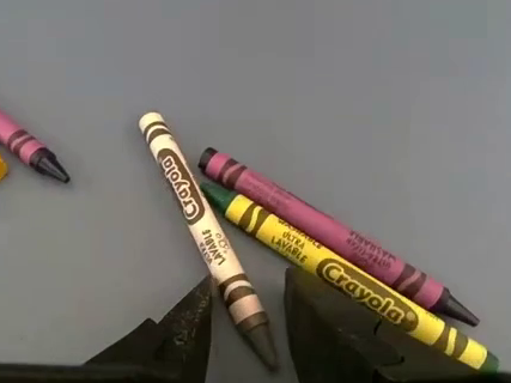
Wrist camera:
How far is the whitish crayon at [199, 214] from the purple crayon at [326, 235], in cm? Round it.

Best guess: 4 cm.

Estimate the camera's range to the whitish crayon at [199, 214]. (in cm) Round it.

Roughly 11 cm.

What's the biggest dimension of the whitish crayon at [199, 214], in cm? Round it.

Around 8 cm long.

